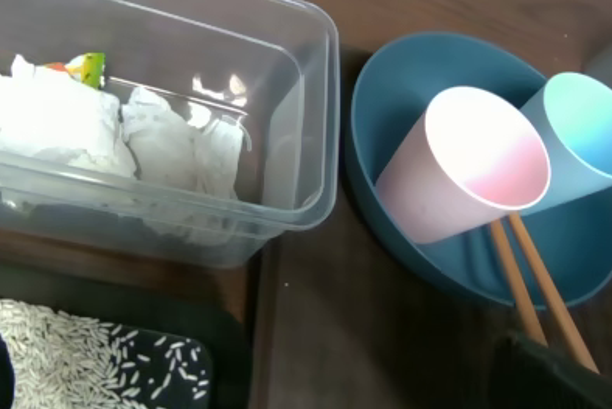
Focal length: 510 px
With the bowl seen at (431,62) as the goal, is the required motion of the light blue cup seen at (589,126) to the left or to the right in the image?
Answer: Left
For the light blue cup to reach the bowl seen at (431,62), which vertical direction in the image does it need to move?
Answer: Up
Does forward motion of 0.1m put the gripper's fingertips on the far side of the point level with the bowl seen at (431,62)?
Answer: Nope
